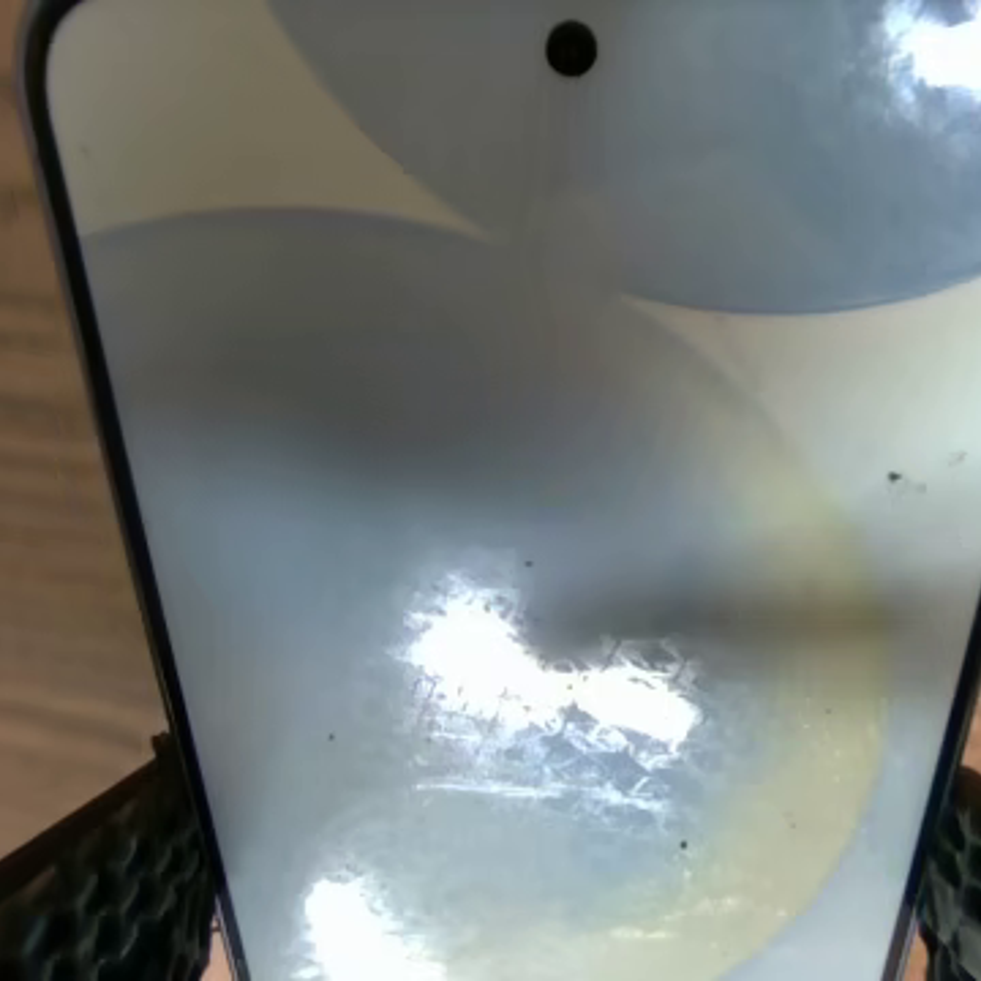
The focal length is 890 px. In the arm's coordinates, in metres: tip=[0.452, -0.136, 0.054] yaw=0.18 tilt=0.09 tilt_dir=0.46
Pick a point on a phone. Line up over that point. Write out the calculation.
Phone: pixel (573, 284)
Where the gripper would land: (571, 805)
Gap right in the picture ~ -0.001 m
Gap up in the picture ~ 0.057 m
Picture right, in the arm's axes = (cos(yaw), sin(yaw)) = (cos(0.18), sin(0.18)) = (0.984, 0.179)
Picture up, in the arm's axes = (-sin(yaw), cos(yaw)) = (-0.179, 0.984)
Move = gap right * picture right + gap up * picture up = -0.001 * (0.984, 0.179) + 0.057 * (-0.179, 0.984) = (-0.011, 0.056) m
Target = tip + move = (0.452, -0.136) + (-0.011, 0.056) = (0.441, -0.080) m
Length of the move = sqrt((-0.011)**2 + 0.056**2) = 0.057 m
Lined up to begin with (within 0.02 m)? 0.057 >= 0.02, so no
